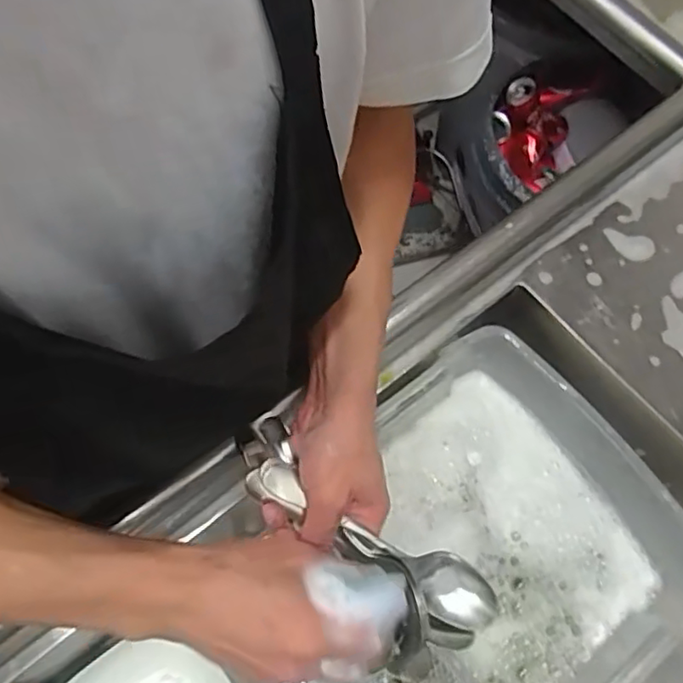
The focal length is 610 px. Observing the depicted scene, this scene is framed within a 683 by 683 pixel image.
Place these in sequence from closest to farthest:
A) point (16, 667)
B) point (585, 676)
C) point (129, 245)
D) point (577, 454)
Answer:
1. point (129, 245)
2. point (16, 667)
3. point (585, 676)
4. point (577, 454)

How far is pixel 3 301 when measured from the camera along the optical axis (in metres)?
0.224

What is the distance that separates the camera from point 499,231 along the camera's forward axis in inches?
21.96

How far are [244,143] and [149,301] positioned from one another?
0.087 metres

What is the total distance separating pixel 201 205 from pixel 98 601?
22.4 cm

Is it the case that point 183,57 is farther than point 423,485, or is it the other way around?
point 423,485

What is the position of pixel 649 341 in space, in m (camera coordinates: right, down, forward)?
(0.308, 0.001, 0.590)

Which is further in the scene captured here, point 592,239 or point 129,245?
point 592,239

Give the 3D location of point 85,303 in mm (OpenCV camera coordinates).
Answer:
(-103, -15, 254)

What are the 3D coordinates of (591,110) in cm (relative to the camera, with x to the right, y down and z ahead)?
(44.9, -41.2, 107.1)

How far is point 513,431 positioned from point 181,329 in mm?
429

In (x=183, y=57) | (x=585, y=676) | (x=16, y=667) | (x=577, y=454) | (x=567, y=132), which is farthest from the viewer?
(x=567, y=132)

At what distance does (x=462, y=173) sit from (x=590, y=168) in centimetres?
51.7

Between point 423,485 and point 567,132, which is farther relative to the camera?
point 567,132

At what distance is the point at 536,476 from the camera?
616 mm

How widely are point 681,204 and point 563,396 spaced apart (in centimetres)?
27.6

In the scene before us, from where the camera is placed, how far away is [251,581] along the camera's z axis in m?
0.346

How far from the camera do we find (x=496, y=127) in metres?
1.043

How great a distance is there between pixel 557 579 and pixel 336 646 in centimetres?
31.0

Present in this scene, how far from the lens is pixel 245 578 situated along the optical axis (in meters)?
0.346

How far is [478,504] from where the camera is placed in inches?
23.79

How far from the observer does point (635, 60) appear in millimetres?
726

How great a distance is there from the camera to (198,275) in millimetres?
284
